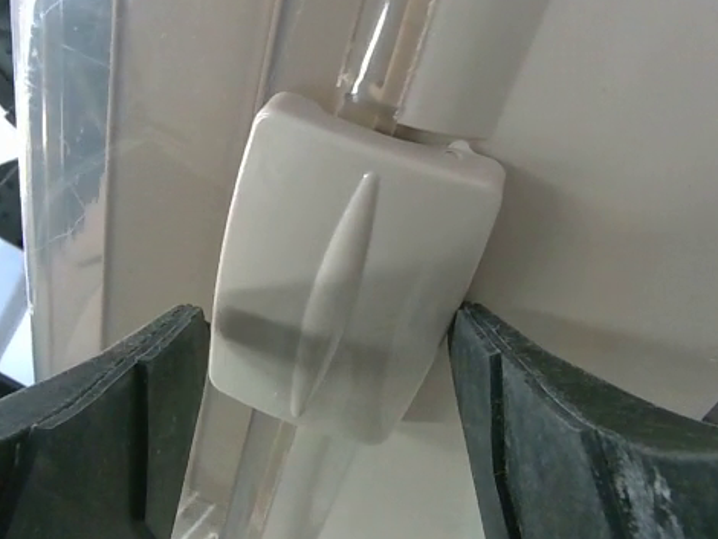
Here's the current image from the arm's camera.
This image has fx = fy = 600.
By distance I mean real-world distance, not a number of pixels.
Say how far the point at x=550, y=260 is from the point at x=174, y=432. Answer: approximately 9cm
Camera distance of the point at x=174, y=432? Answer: approximately 12cm
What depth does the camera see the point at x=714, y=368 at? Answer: approximately 14cm
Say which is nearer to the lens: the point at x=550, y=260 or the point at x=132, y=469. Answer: the point at x=132, y=469
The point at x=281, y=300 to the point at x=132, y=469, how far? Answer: approximately 5cm
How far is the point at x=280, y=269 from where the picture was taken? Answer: approximately 13cm
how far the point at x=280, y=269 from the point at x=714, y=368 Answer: approximately 10cm
